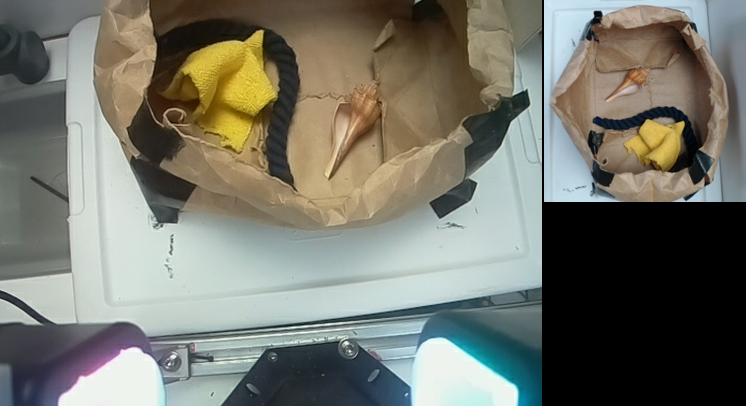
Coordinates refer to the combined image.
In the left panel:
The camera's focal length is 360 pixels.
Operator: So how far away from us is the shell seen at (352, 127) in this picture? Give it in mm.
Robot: roughly 287 mm
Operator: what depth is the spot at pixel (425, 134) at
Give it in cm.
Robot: roughly 28.4 cm
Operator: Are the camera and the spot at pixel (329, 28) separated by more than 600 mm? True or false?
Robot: false
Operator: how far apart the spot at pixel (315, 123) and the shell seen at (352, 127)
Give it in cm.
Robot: roughly 3.0 cm
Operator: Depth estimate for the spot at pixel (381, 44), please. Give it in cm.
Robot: roughly 30.2 cm
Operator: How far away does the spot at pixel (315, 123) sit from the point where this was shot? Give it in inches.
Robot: roughly 11.6 in
